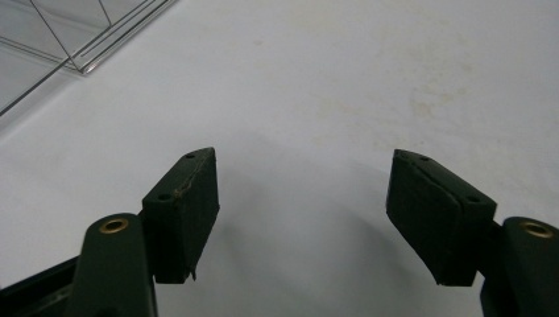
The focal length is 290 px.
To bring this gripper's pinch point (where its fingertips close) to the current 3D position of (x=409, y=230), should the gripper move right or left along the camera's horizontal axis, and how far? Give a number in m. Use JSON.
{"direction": "right", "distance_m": 0.030}

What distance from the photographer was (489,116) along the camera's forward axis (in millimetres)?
153

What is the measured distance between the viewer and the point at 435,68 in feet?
0.57

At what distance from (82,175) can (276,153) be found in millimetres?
86

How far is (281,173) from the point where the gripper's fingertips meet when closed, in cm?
1.8

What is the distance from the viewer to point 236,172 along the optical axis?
12.8 centimetres

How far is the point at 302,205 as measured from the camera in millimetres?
121

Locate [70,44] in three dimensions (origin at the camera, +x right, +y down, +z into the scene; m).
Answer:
(-0.127, -0.069, 0.173)

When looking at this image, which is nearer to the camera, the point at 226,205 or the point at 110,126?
the point at 226,205

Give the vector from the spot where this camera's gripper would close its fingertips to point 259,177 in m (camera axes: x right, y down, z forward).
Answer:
(-0.018, 0.002, 0.015)

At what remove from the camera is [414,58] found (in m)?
0.18

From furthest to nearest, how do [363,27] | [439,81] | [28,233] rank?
[363,27] > [439,81] > [28,233]

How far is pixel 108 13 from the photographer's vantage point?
0.19 meters

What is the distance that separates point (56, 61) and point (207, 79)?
9.0cm

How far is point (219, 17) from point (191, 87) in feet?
0.22

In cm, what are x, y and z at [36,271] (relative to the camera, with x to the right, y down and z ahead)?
(-8.5, 4.0, 10.0)

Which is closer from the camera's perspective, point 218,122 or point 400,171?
point 400,171

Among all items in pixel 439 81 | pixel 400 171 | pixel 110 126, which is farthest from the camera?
pixel 439 81

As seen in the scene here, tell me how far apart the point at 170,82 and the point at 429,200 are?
0.14 meters

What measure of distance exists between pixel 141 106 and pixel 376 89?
0.417 feet

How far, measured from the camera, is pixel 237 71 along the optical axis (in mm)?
165

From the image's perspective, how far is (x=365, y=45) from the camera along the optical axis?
18.3 centimetres

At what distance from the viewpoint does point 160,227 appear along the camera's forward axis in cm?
6.7

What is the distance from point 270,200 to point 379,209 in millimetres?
46

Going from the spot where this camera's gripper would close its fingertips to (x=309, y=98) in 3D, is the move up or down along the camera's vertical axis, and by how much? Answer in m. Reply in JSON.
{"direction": "up", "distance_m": 0.039}

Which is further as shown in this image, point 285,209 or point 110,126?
point 110,126

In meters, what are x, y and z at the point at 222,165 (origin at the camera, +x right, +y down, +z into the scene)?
(-0.026, 0.003, 0.130)
